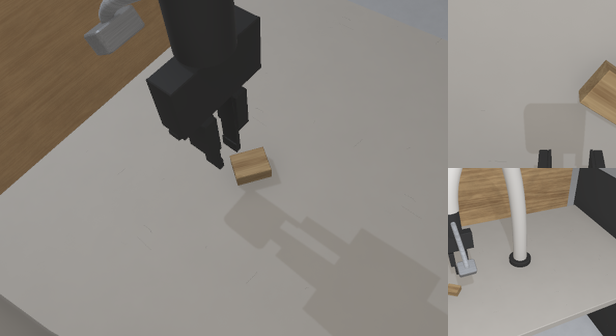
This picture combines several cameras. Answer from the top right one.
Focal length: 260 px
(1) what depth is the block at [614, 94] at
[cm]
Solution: 19.7 cm
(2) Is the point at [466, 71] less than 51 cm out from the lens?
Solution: yes
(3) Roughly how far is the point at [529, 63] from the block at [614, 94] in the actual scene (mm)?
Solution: 73 mm
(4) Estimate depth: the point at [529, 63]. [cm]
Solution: 21.4 cm
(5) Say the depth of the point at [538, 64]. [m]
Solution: 0.213 m
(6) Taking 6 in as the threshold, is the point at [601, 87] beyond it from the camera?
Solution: yes
